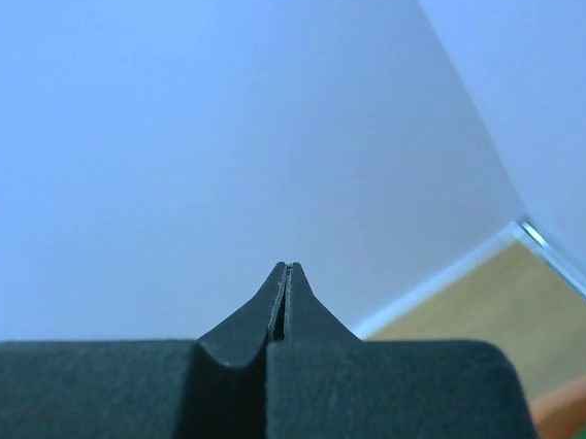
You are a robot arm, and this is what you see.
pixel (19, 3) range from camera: 43.1 centimeters
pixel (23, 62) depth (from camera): 46.5 centimeters
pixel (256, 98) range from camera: 53.3 centimeters
